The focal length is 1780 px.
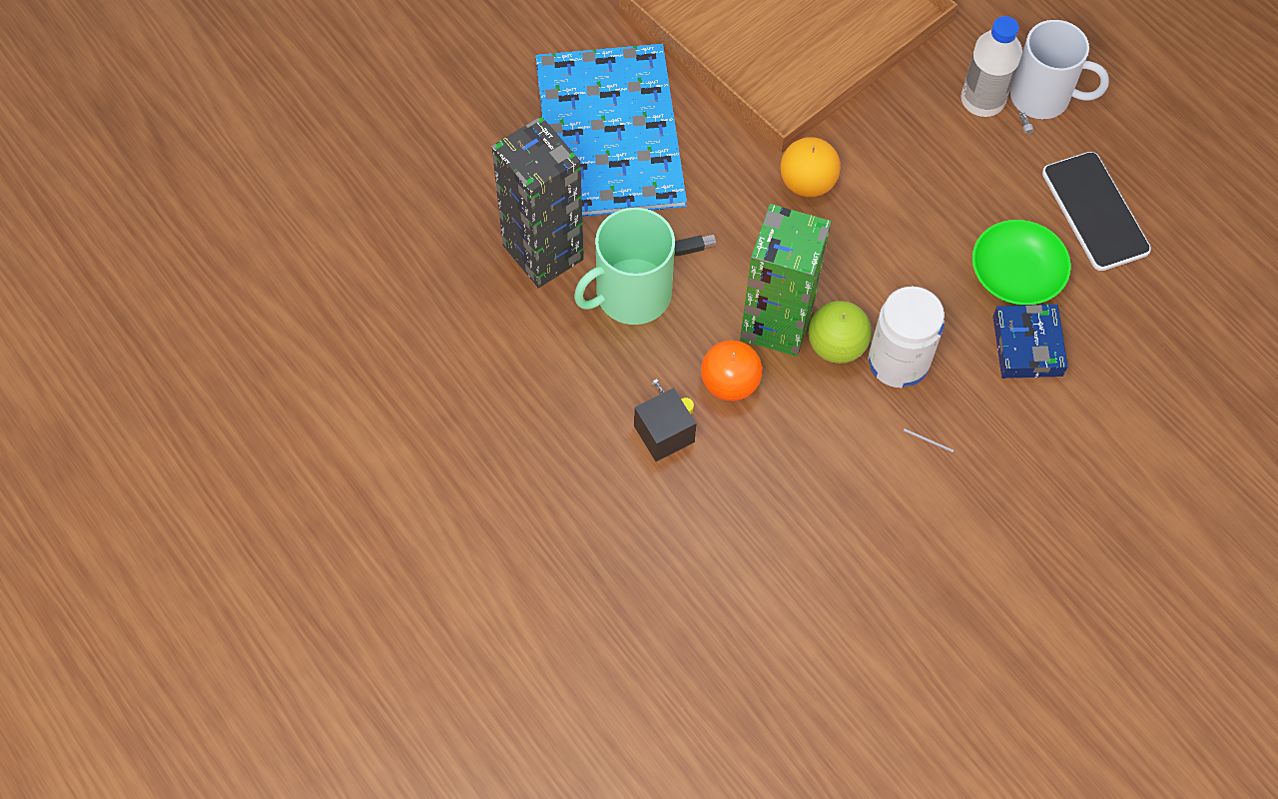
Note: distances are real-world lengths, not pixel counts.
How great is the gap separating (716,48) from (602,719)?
884 mm

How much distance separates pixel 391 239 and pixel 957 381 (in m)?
0.69

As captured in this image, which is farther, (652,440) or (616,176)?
(616,176)

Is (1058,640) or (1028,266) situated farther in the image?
(1028,266)

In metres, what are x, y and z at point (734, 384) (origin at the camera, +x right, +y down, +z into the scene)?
(0.107, -0.017, 2.005)

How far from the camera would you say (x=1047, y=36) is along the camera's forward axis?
2196 mm

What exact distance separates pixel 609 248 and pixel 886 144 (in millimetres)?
390

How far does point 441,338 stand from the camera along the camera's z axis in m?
2.09

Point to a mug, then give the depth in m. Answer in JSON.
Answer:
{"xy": [1058, 81], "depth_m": 2.159}

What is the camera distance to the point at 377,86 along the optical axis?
2241mm

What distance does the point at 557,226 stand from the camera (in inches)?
79.74

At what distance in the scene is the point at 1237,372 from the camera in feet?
6.82

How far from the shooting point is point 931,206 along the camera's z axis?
2.17 metres

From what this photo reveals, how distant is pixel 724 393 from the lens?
201.5cm

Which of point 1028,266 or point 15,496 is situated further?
point 1028,266

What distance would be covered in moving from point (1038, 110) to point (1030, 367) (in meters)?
0.37

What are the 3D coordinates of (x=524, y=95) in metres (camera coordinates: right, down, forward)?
(-0.144, -0.382, 2.237)

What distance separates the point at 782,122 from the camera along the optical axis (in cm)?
222.0
